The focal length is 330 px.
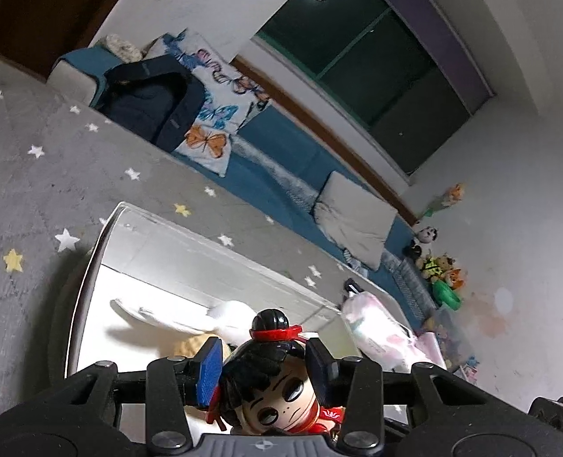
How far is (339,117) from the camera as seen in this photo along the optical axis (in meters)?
2.567

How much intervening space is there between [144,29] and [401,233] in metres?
2.314

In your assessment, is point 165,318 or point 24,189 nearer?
point 165,318

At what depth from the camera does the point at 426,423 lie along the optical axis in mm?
59

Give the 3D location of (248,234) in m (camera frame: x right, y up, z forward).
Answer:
(-0.052, -0.009, 0.525)

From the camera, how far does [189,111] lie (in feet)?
3.863

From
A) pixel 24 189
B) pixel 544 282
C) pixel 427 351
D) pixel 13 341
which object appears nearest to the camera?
pixel 13 341

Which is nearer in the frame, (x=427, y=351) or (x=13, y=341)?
(x=13, y=341)

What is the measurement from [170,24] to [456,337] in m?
2.555

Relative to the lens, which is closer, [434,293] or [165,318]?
[165,318]

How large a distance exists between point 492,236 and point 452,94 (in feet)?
4.885

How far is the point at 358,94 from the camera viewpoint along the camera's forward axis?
2.692 metres

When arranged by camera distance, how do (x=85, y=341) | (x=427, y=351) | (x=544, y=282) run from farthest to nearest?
(x=544, y=282), (x=427, y=351), (x=85, y=341)

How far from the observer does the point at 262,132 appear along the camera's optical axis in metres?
1.870

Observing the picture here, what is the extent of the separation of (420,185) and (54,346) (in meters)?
3.256

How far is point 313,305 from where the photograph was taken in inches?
14.46

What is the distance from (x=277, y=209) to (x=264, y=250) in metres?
1.207

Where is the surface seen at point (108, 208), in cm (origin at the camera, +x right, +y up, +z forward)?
(-19.2, 2.7, 33.0)

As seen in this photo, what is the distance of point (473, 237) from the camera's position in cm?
231.0

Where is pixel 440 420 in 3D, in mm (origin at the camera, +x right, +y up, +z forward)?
(37, -42, 59)

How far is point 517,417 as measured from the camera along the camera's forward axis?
0.174ft

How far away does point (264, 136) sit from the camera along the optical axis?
1885 millimetres

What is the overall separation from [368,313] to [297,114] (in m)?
1.989
